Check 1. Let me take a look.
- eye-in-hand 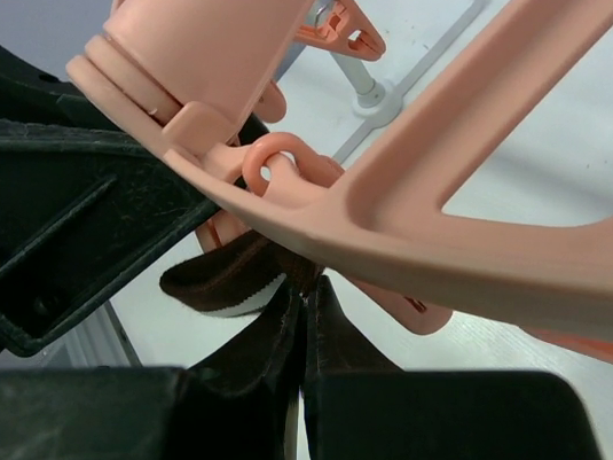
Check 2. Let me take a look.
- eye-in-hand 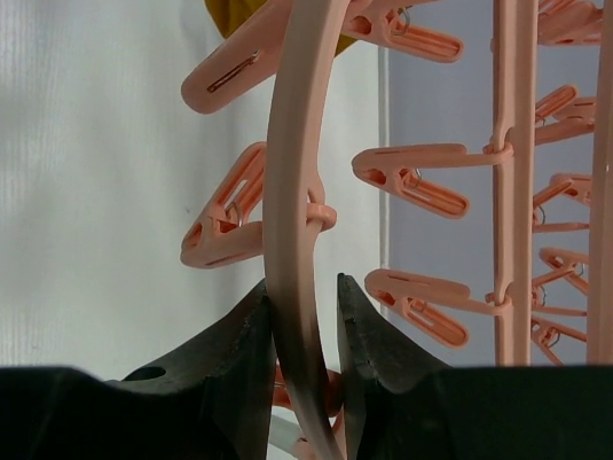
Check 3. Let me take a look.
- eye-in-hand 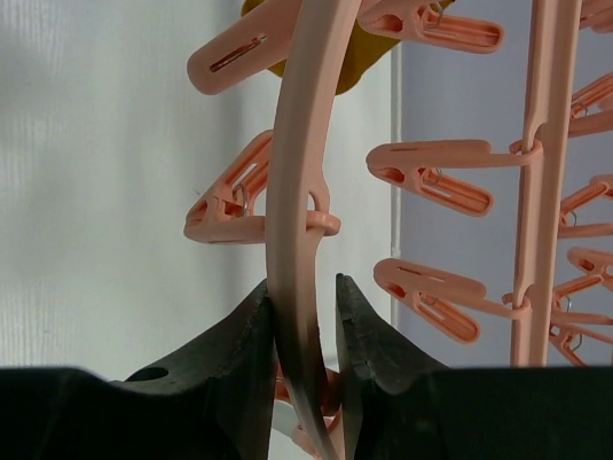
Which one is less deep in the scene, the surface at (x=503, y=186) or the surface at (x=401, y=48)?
the surface at (x=503, y=186)
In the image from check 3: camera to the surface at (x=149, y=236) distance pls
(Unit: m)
About 0.43 m from the camera.
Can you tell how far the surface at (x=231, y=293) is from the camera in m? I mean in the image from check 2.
That's 0.49 m.
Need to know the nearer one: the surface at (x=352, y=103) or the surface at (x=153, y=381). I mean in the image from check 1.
It looks like the surface at (x=153, y=381) is nearer.
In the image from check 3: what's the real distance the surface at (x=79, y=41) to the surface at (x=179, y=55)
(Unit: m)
I'd say 0.09 m.
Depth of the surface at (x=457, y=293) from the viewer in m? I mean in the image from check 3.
0.18 m.
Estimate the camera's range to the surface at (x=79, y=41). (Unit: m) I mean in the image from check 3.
Roughly 0.39 m.
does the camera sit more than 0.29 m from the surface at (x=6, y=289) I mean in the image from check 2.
yes
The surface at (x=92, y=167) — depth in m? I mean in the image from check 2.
The depth is 0.41 m.
